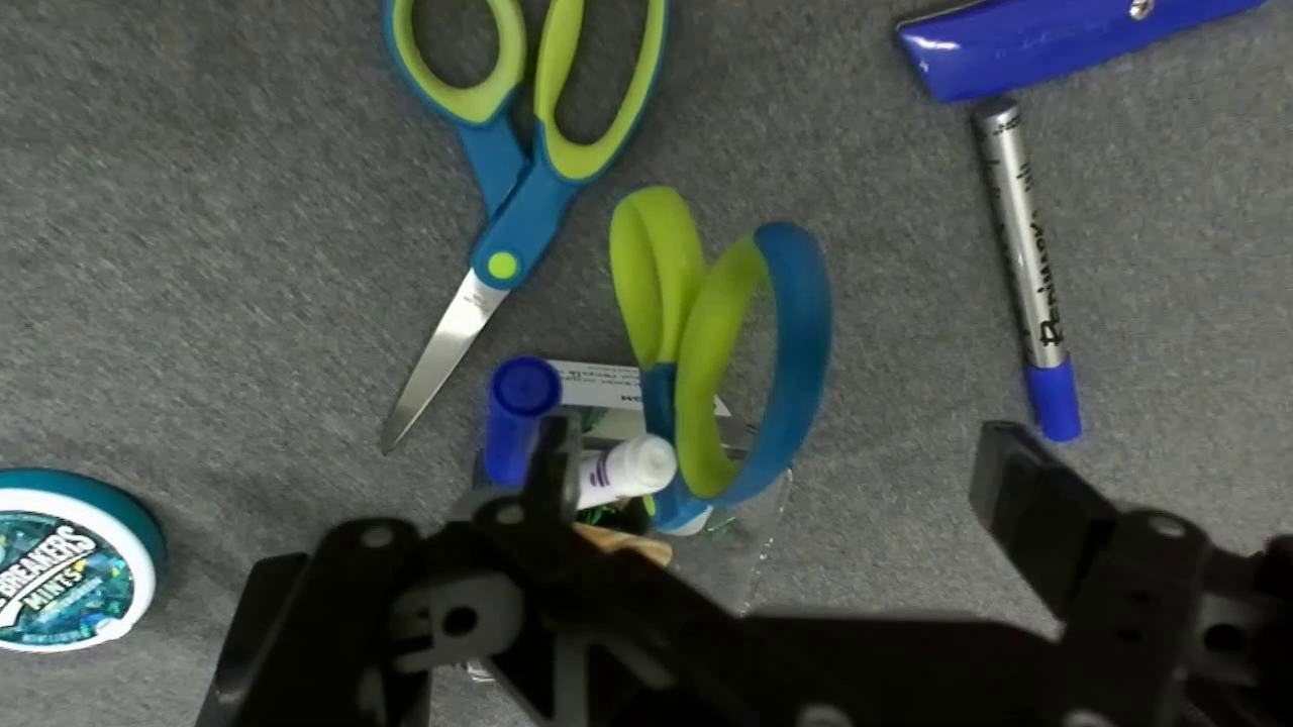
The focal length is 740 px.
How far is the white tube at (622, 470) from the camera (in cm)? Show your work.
Actual span: about 1.4 cm
Endpoints: (614, 447), (631, 496)
Apparent span = sqrt((631 - 614)^2 + (496 - 447)^2) = 52 px
Distance from the camera = focal length * actual span / apparent span = 740 * 1.4 / 52 = 19.9 cm
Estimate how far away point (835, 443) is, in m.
0.34
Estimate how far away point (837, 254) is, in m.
0.29
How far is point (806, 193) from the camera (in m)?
0.28
